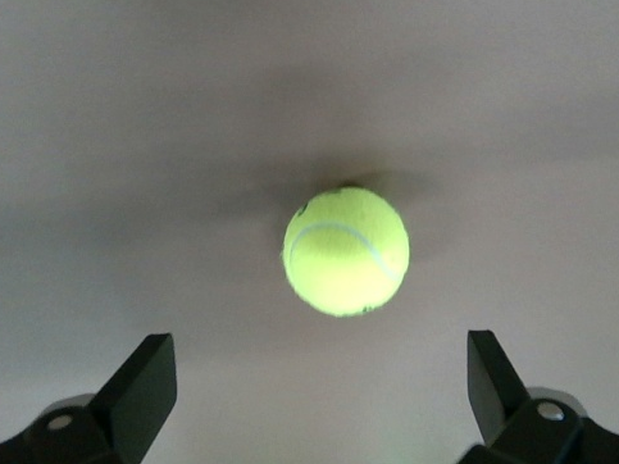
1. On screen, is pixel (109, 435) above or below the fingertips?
below
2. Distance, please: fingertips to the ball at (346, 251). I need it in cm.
8.9
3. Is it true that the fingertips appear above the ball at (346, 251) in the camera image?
no
